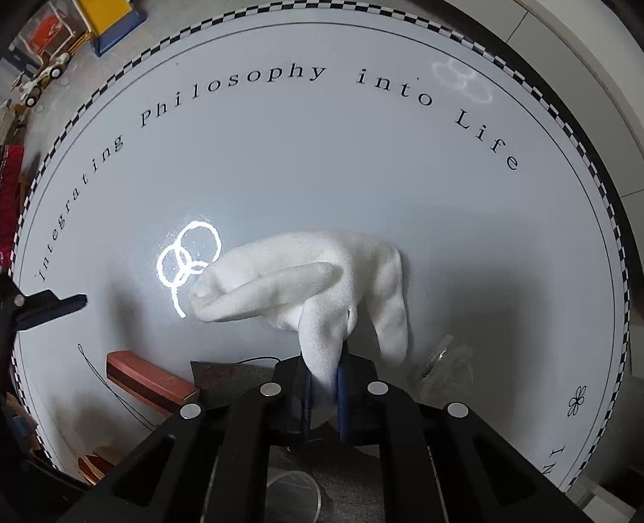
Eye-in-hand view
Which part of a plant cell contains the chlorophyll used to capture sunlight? The chloroplast
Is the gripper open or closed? The gripper is closed on the white cloth.
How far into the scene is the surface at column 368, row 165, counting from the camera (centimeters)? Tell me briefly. Close to 12.9 centimetres.
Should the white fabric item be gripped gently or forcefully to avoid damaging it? Gently
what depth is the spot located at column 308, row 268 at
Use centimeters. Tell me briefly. About 9.5 centimetres.
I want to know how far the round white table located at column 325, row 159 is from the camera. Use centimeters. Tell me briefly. Roughly 13.0 centimetres.
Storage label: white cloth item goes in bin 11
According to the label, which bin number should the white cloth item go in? It should go in bin 11.
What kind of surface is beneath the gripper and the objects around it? A round white tabletop with printed lettering
